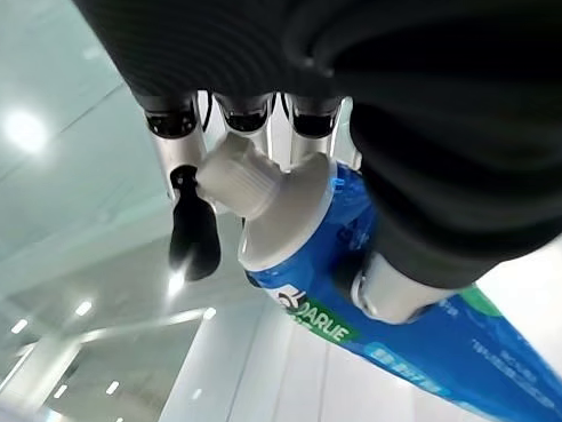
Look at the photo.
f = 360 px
farther from camera: point (250, 241) than point (423, 260)? -> Yes.
I'd like the distance from the camera to point (307, 297). No need to be exact. -> 122 millimeters.
Tell me how far into the scene point (491, 263) sits, measured from the camera. No need to be exact. -> 68 millimeters.
